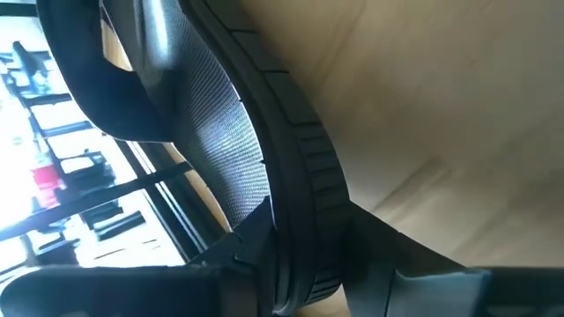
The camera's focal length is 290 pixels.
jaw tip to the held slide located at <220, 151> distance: 7.5 centimetres
